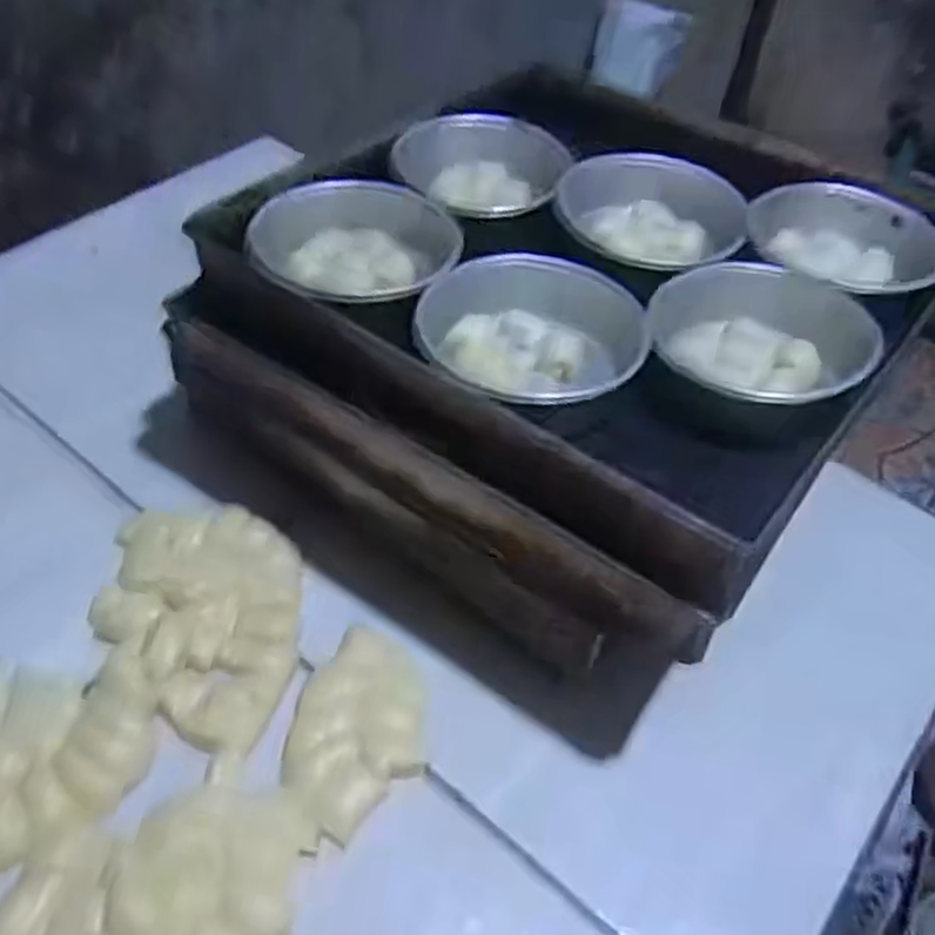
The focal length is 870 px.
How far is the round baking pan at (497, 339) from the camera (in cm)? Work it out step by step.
Opposite edges: (412, 332), (649, 332)
Real size ≈ 16.8 cm
Apparent size = 649 - 412 = 237 px
Depth = focal length * real size / apparent size = 870 * 16.8 / 237 = 61.7 cm
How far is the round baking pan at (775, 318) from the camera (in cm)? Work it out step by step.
Opposite edges: (651, 349), (883, 349)
Real size ≈ 16.1 cm
Apparent size = 883 - 651 = 232 px
Depth = focal length * real size / apparent size = 870 * 16.1 / 232 = 60.4 cm
